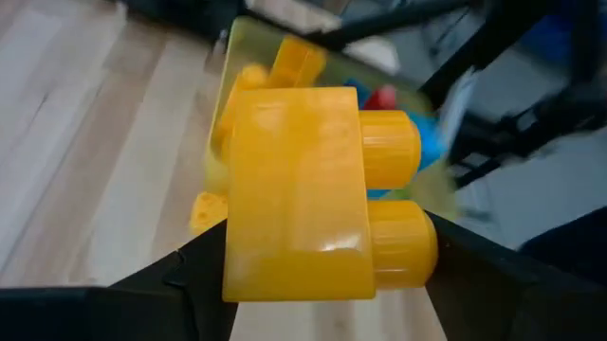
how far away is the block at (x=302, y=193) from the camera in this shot Around 8cm.
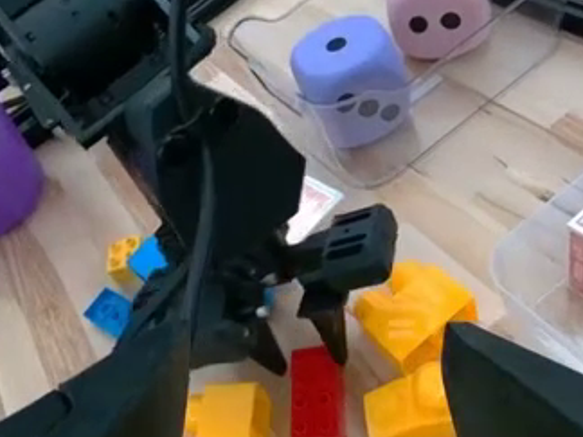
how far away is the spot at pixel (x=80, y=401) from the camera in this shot Around 7cm.
